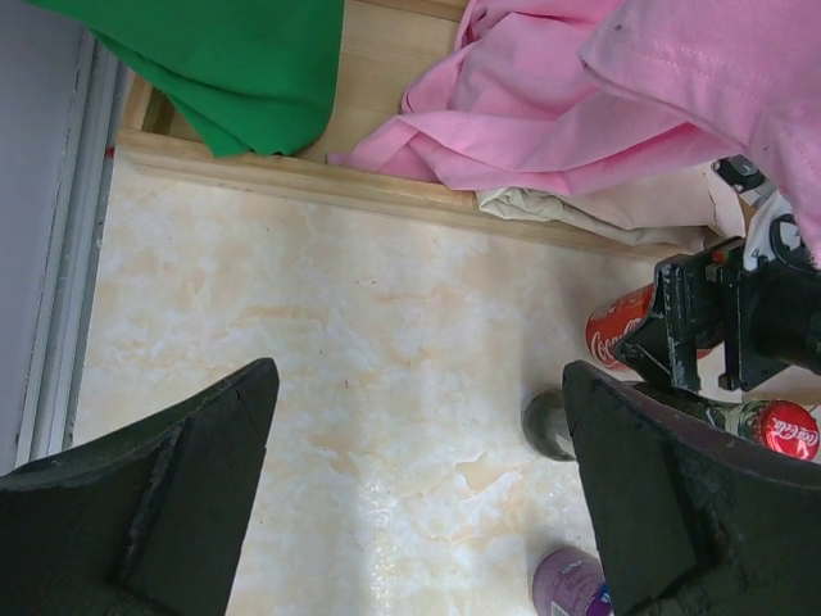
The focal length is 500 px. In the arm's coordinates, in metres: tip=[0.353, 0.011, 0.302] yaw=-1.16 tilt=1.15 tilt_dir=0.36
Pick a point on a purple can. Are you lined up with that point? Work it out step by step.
Purple can: at (568, 580)
Going straight down, the gripper lands at: (381, 422)
Gap right in the picture ≈ 0.135 m
Gap up in the picture ≈ -0.113 m
Picture right, in the arm's axes = (cos(yaw), sin(yaw)) = (cos(-1.16), sin(-1.16)) = (0.399, -0.917)
Picture up, in the arm's axes = (-sin(yaw), cos(yaw)) = (0.917, 0.399)
Move = gap right × picture right + gap up × picture up = 0.135 × (0.399, -0.917) + (-0.113) × (0.917, 0.399) = (-0.050, -0.169) m
Target = tip + move = (0.353, 0.011) + (-0.050, -0.169) = (0.303, -0.158) m
Distance to move = √((-0.050)² + (-0.169)²) = 0.176 m
Lined up (within 0.02 m)? 0.176 ≥ 0.02, so no
